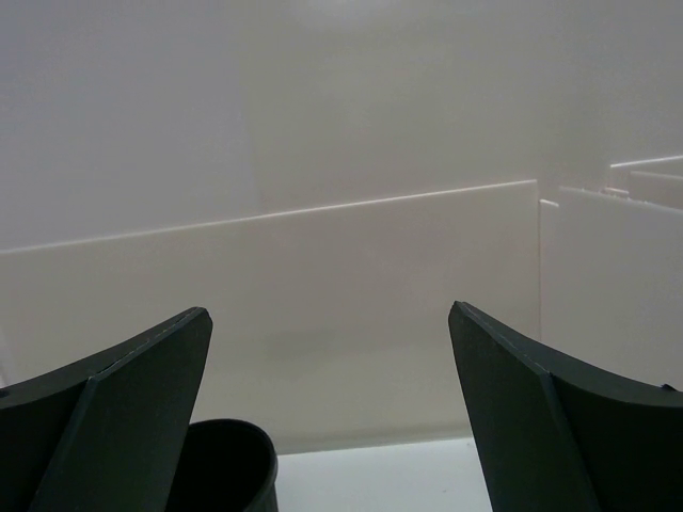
Measured from the camera, the spot at (485, 305) is 87.3 cm away.
Looking at the spot at (548, 412) and the spot at (229, 346), the camera sits closer to the spot at (548, 412).
In this image, the depth of the spot at (334, 145) is roughly 81.2 cm.
Straight-line distance, the spot at (548, 412) to the spot at (382, 150): 77.2 cm.
Relative to the camera, the spot at (642, 19) sits at a depth of 73.3 cm.
A string stretched from the spot at (583, 212) to the spot at (485, 305) would measure 28.0 cm.
In camera coordinates, the spot at (382, 150) has a depth of 81.1 cm.
Measured from the camera, the spot at (583, 212) is 67.0 cm away.
